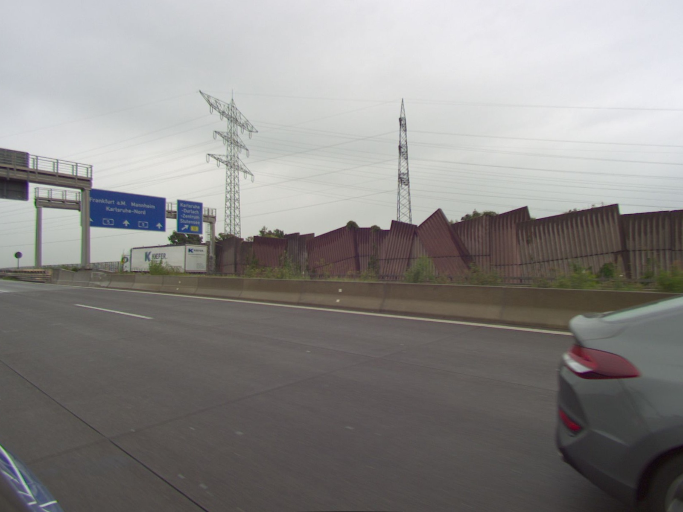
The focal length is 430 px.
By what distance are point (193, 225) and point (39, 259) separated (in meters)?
16.8

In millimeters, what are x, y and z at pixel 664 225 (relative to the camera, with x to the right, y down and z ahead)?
(19208, -1769, 24848)

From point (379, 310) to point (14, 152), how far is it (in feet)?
108

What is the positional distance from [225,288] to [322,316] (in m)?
7.87

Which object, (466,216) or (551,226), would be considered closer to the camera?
(551,226)

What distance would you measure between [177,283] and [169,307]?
630 centimetres

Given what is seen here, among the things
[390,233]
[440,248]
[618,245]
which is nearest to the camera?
[618,245]

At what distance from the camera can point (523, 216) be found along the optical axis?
30316 millimetres

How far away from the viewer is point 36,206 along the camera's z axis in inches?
1731

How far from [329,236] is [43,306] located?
29815 mm

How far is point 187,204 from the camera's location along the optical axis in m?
54.7

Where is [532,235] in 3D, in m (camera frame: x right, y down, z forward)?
(13.50, -1.39, 29.75)

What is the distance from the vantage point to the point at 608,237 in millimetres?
26625

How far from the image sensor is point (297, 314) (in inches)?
459

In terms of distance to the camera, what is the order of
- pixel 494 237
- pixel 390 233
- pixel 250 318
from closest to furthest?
pixel 250 318 → pixel 494 237 → pixel 390 233

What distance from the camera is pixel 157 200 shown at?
170 ft

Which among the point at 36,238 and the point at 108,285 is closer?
the point at 108,285

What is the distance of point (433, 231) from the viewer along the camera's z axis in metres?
35.1

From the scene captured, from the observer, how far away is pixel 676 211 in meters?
24.5

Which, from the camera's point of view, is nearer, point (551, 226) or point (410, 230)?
point (551, 226)

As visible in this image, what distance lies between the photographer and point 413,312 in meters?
11.3

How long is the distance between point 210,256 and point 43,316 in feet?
107

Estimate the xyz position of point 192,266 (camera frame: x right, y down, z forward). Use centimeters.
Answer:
(-1498, 107, 4339)
